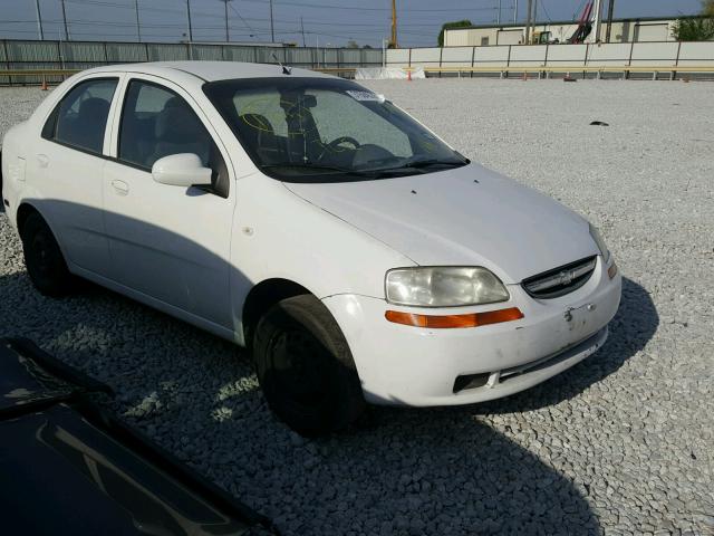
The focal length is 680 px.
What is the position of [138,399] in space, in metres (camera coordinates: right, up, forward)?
(-1.12, -0.67, 3.48)

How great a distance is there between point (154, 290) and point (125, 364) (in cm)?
45

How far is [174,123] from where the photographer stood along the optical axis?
12.3ft

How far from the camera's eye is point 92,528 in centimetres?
149

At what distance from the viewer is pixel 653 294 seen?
512 centimetres

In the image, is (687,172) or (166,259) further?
(687,172)

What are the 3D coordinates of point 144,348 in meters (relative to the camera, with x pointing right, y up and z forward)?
(-1.26, -0.48, 4.04)

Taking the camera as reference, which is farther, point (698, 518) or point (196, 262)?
point (196, 262)

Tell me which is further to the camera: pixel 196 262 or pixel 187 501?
pixel 196 262

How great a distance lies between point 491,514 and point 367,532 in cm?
51

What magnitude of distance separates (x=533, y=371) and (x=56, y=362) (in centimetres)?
198

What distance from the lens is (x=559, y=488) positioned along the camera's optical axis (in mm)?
2865

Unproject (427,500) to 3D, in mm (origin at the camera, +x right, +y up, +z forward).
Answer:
(289, -949, 2775)

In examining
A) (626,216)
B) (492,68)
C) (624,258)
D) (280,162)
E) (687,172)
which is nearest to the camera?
(280,162)

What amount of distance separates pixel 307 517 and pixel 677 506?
4.94 ft

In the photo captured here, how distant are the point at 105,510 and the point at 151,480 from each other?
0.21m

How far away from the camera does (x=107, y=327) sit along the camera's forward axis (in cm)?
431

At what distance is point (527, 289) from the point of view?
9.62ft

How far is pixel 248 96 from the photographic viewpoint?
12.3ft

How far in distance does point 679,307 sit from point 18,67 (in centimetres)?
3428

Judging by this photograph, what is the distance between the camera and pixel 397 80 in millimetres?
37438

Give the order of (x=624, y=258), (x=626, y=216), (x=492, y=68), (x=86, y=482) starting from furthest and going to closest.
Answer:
(x=492, y=68), (x=626, y=216), (x=624, y=258), (x=86, y=482)

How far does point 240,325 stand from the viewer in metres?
3.35
